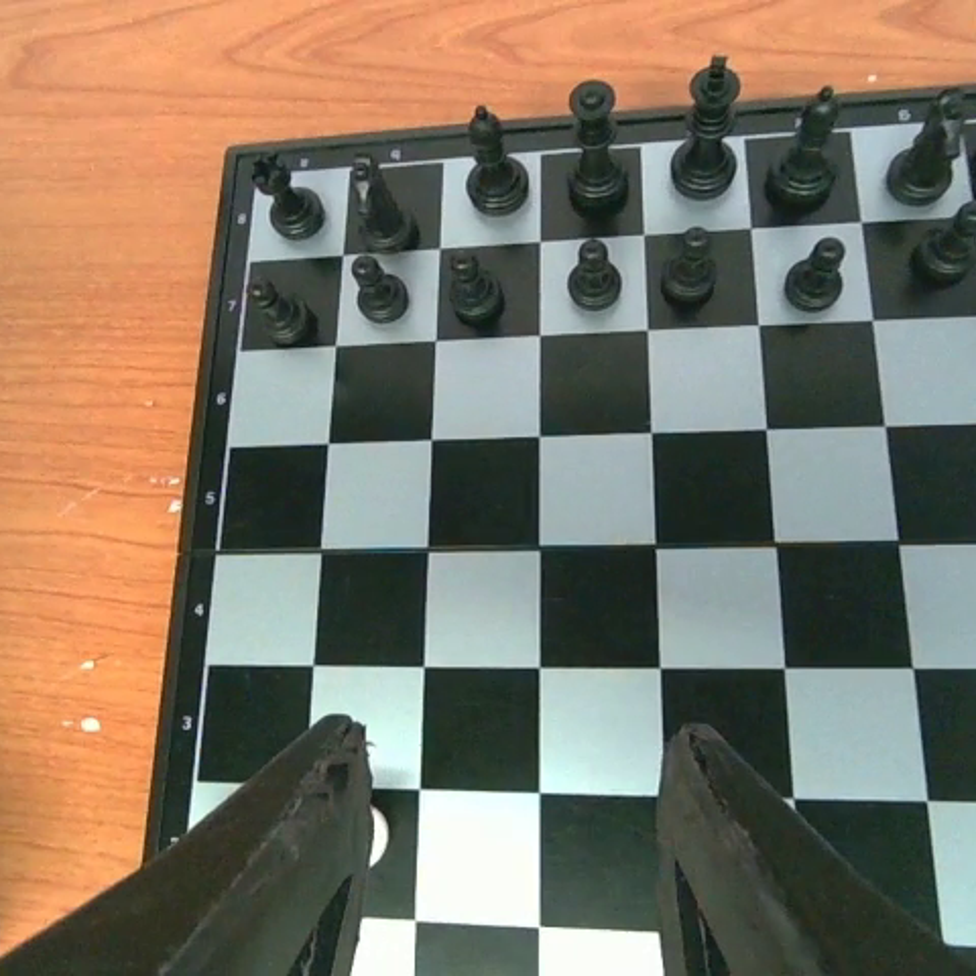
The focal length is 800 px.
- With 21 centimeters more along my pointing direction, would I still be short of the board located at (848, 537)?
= No
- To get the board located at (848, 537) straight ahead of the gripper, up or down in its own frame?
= down
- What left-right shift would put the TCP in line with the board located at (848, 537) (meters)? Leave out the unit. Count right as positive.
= +0.086
